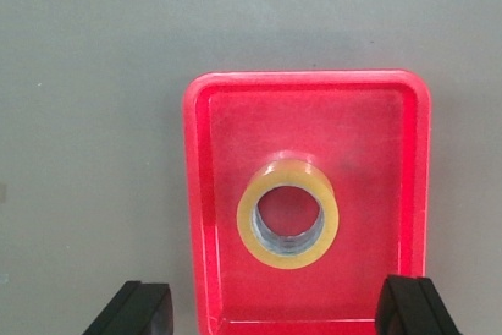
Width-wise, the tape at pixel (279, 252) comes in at 0.108 m.
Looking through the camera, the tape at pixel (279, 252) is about 0.525 m away.
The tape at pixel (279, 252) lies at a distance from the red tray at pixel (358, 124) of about 0.169 m.
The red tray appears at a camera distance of 0.537 m.
